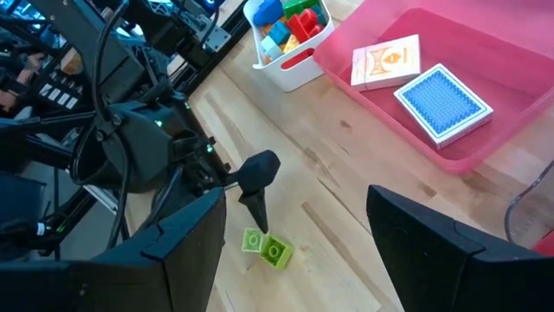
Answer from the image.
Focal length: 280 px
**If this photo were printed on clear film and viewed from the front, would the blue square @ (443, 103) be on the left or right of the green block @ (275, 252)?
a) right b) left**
a

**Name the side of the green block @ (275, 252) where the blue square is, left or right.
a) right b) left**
a

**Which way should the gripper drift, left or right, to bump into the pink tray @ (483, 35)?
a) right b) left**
a

